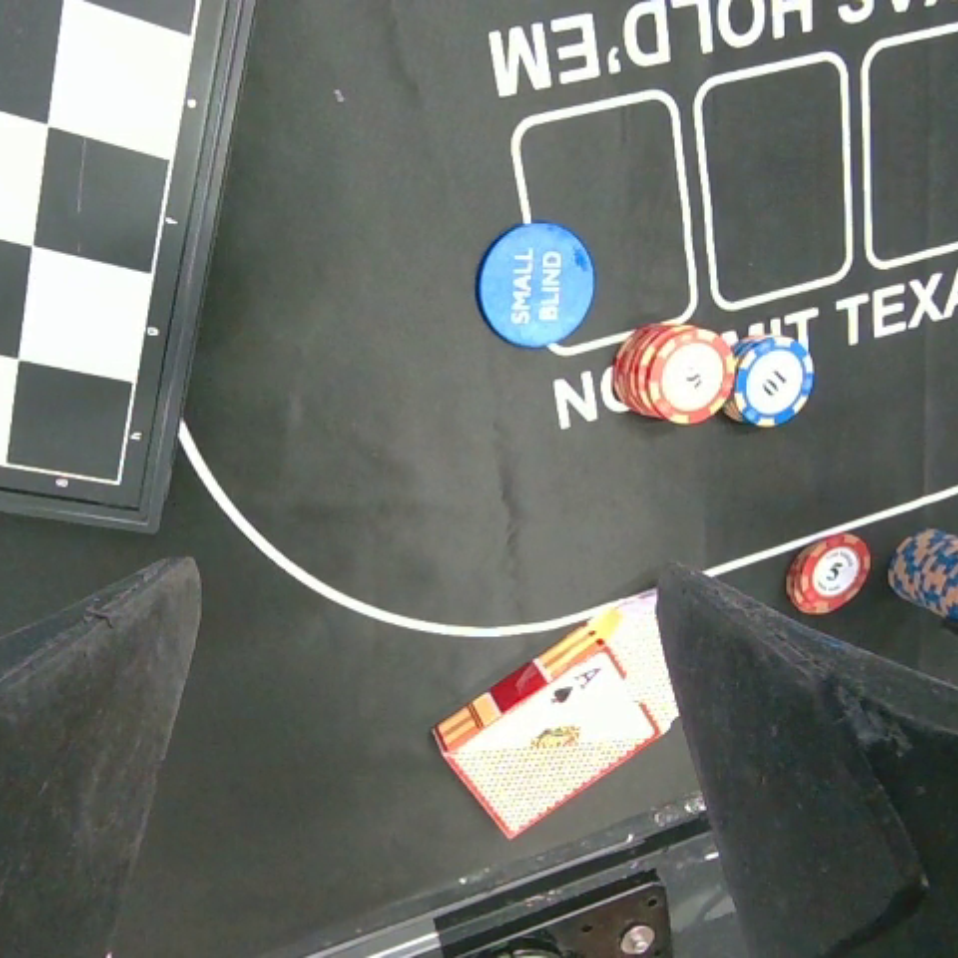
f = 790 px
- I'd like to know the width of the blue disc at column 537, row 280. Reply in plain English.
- 48mm, roughly.
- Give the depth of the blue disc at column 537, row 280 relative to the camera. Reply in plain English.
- Around 314mm.
